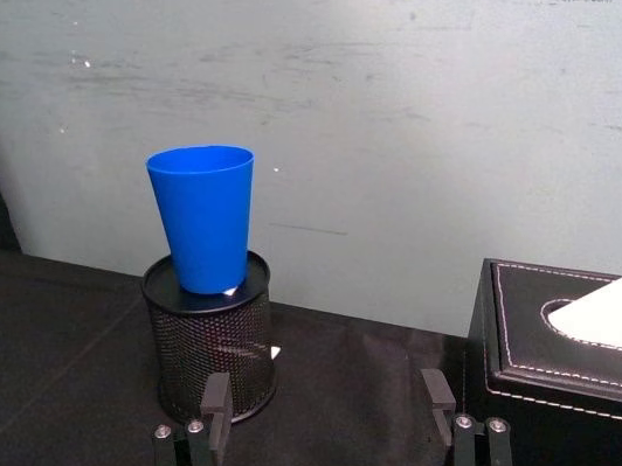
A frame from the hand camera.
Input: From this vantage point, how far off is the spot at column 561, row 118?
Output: around 53.9 cm
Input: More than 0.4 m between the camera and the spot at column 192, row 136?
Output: yes
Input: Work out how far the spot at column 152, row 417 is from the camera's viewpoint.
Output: around 31.6 cm
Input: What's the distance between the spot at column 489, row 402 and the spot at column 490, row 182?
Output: around 41.4 cm
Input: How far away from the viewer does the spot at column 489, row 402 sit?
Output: around 23.5 cm
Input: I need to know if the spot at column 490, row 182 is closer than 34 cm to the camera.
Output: no
